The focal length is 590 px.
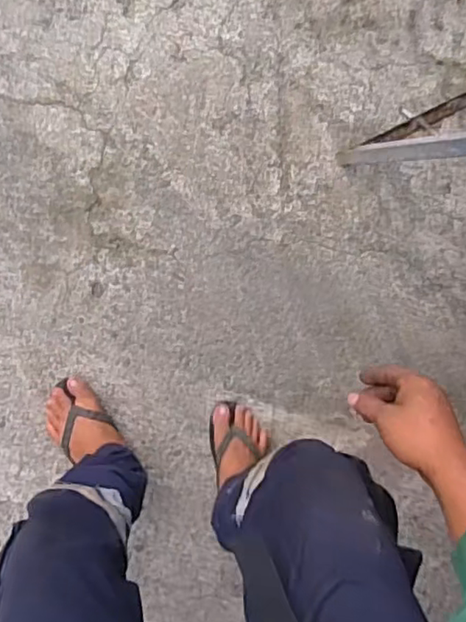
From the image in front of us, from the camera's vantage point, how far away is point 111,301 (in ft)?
3.588

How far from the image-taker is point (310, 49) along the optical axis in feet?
3.594

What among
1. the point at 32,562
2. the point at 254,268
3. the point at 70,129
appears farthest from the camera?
the point at 254,268

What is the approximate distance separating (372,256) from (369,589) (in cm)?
72.8

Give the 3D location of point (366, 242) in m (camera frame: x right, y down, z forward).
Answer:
(0.257, -0.140, 1.179)

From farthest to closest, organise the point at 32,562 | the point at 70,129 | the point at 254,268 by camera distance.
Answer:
1. the point at 254,268
2. the point at 70,129
3. the point at 32,562

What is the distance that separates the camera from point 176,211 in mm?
1086

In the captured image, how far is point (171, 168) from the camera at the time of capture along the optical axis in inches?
42.11

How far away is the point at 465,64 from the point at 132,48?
26.00 inches

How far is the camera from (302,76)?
109.9cm

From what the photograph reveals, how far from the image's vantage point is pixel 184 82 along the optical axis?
105.4cm

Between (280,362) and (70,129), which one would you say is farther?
(280,362)

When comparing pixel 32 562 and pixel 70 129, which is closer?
pixel 32 562

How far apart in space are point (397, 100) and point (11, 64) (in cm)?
73.6

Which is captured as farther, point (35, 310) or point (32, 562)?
point (35, 310)

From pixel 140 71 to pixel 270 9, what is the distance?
0.274 metres

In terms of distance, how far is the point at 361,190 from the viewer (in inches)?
45.59

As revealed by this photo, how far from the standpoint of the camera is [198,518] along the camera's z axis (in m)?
1.216

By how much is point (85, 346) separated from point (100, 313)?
6.6 centimetres

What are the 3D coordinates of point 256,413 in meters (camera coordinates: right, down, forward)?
(0.041, 0.192, 1.189)

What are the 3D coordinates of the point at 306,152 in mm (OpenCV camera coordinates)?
(139, -306, 1121)

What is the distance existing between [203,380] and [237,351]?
8.5 cm

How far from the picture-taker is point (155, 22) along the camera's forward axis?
3.364ft
